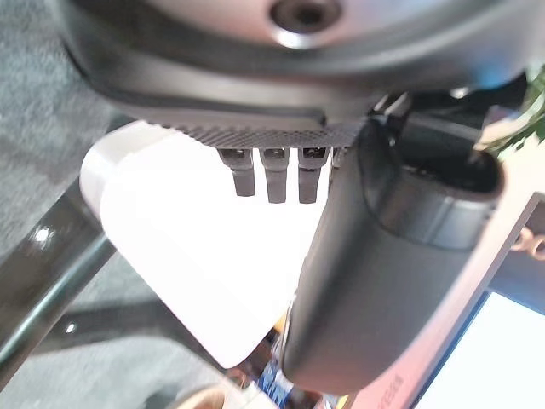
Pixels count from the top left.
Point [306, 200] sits 0.186 meters from the camera.
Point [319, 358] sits 0.082 meters from the camera.
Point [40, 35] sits 0.153 meters from the camera.
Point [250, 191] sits 0.172 meters from the camera.
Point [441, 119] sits 0.049 meters from the camera.
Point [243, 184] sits 0.165 meters from the camera.
